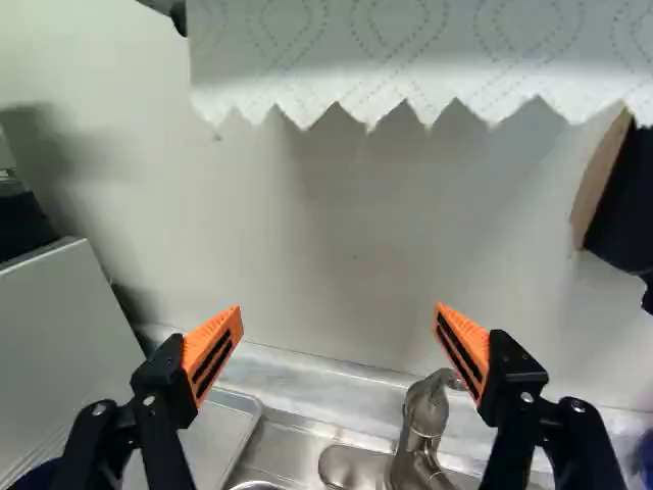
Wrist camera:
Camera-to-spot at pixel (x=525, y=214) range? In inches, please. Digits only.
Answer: 10.3
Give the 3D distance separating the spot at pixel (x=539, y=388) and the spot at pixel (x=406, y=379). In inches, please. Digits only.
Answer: 12.8
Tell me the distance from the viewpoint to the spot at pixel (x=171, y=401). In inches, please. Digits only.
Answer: 4.3
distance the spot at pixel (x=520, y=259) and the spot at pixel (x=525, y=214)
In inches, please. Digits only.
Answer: 2.1
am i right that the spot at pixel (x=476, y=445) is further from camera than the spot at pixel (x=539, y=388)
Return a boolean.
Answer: True
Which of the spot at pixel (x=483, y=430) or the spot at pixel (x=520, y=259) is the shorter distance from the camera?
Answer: spot at pixel (x=520, y=259)
